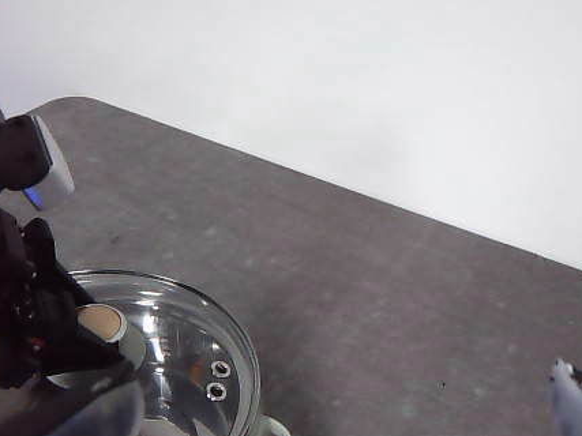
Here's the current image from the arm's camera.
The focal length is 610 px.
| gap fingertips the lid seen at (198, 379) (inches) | 16.6 |
